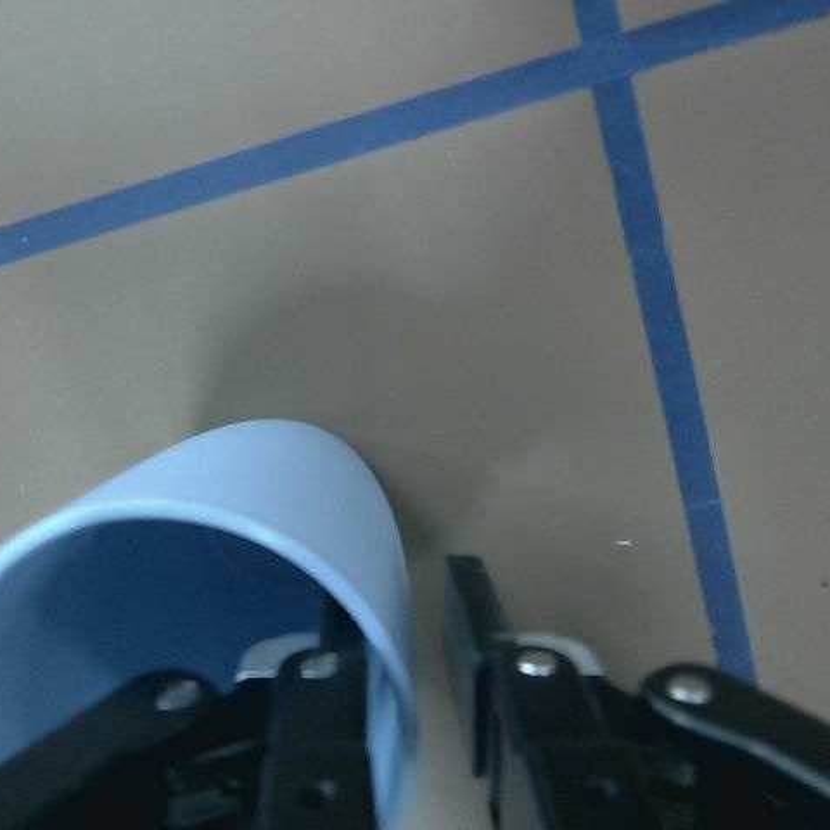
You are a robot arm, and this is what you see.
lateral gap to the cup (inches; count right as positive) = -2.0
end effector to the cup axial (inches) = 2.5
